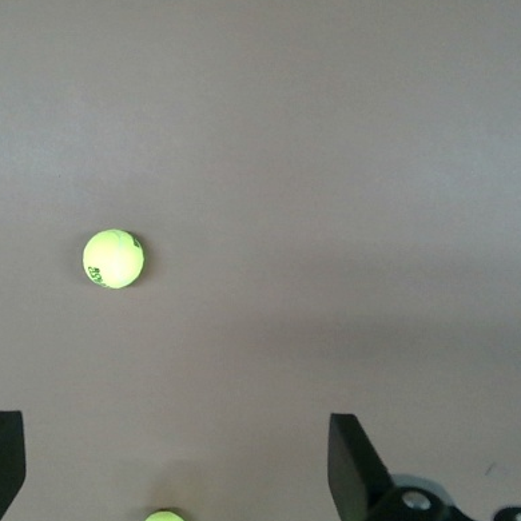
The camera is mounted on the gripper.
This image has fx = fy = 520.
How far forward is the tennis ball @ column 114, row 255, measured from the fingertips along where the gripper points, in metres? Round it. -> Estimated 0.41 metres.
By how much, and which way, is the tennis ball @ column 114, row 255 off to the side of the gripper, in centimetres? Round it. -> 9 centimetres left, roughly.
